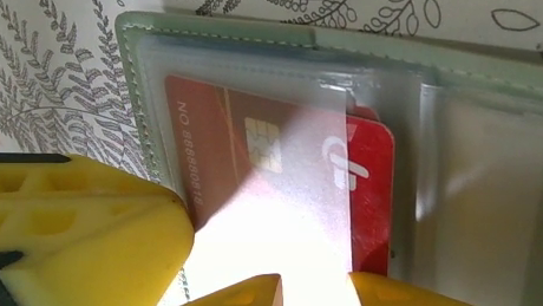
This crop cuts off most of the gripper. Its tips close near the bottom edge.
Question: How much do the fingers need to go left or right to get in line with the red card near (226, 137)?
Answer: Something like 0.8 in to the left.

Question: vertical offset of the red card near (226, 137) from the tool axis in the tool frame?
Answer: It's 1.0 in up in the gripper's frame.

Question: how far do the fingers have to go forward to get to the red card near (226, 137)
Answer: Roughly 0.8 in ahead of the tips.

